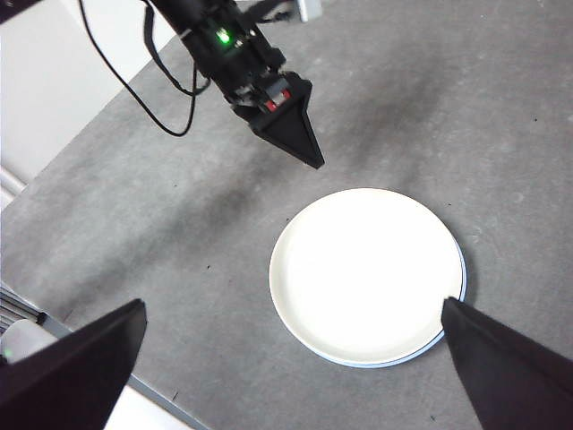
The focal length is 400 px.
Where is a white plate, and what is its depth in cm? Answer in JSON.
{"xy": [367, 264], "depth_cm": 46.3}
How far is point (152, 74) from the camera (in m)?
0.88
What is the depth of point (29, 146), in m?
1.32
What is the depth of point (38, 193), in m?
0.74
